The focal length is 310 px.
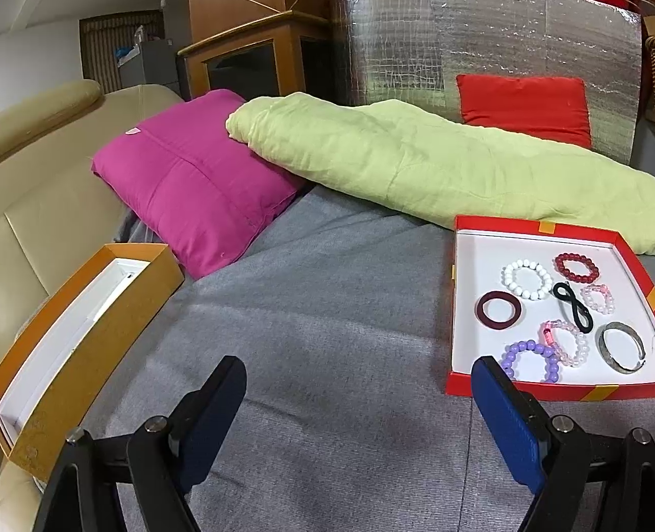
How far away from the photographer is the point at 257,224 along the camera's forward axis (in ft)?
1.58

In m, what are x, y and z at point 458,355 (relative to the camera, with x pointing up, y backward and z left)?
(-0.078, -0.246, -0.113)

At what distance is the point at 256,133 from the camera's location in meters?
0.44

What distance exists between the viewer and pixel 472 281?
32.1 cm

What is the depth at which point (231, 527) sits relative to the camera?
157mm

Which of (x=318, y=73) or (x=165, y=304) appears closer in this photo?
(x=165, y=304)

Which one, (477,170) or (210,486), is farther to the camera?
(477,170)

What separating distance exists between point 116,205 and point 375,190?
49.5 cm

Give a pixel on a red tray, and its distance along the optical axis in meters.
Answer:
(566, 389), 0.172 meters

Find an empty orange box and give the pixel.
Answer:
(76, 348)

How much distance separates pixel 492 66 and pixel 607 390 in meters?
0.93

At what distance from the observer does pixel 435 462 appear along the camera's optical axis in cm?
17.8

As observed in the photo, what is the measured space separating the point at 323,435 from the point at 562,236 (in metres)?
0.40

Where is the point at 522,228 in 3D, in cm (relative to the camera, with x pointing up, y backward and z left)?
(5.4, -36.9, -26.7)

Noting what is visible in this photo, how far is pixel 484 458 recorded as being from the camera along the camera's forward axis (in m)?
0.17

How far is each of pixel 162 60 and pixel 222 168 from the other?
423.6cm

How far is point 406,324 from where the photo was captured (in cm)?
29.4

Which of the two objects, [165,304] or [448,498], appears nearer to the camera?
[448,498]

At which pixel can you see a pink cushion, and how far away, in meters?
(193, 175), 0.445 meters

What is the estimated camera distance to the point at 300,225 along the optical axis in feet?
1.57
